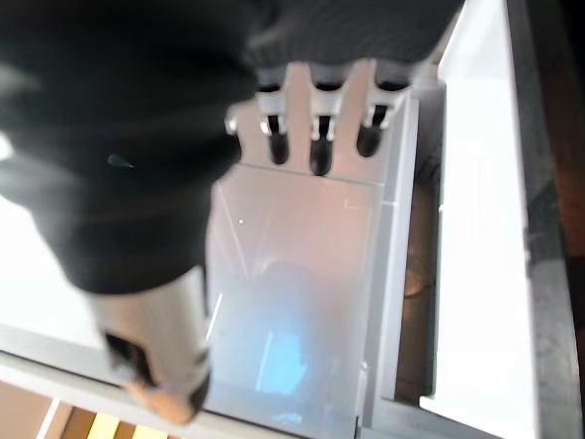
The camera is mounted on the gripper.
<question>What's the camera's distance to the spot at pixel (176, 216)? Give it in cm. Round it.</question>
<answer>6 cm</answer>
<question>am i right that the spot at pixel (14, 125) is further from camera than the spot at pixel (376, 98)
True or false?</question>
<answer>false</answer>
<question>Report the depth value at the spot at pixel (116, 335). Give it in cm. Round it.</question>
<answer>7 cm</answer>
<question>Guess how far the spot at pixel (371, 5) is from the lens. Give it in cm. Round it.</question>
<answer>7 cm</answer>
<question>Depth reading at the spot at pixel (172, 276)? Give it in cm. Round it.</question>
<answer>7 cm</answer>
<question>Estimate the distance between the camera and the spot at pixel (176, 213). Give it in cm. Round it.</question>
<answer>6 cm</answer>
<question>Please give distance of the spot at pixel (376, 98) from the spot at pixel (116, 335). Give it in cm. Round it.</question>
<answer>14 cm</answer>
